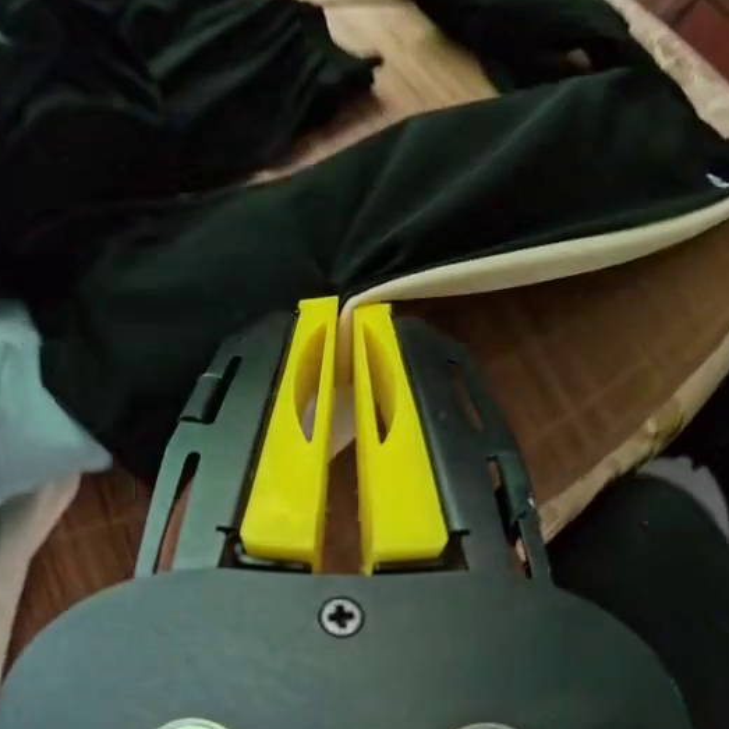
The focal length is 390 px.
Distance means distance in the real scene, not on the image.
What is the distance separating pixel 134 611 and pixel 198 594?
0.01 m

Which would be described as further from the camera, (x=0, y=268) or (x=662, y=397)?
(x=662, y=397)

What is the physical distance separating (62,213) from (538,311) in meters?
0.38

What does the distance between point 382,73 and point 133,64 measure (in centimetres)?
31.9

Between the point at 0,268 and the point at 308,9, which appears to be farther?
the point at 308,9

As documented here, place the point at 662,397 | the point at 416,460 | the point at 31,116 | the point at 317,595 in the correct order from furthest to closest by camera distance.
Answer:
the point at 662,397 → the point at 31,116 → the point at 416,460 → the point at 317,595

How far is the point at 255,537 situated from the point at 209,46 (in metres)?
0.42

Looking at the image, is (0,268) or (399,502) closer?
(399,502)

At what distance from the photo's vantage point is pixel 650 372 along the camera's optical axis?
32.7 centimetres

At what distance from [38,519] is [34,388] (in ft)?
0.36

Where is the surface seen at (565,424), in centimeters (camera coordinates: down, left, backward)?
(5.2, -16.4, -29.9)

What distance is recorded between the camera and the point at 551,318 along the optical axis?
0.33 m

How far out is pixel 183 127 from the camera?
27.0 centimetres

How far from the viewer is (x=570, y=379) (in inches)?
12.25

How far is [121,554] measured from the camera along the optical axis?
22.3cm

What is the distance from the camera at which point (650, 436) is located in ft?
1.01

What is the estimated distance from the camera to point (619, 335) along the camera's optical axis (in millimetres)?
333

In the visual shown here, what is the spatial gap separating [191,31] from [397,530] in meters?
0.45

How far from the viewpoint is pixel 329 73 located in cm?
35.3

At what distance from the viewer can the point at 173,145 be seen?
0.872 feet

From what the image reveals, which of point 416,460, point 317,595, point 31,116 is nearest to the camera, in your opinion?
point 317,595

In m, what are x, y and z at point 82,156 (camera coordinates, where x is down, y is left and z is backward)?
(-0.136, 0.192, -0.199)

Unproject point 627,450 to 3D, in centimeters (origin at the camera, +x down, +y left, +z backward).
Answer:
(8.2, -23.1, -30.1)
